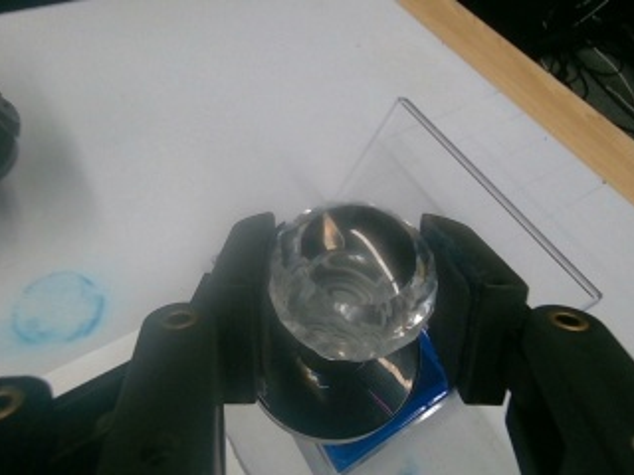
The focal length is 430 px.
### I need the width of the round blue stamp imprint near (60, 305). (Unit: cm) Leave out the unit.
4.9

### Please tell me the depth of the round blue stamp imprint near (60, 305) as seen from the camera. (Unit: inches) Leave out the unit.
9.7

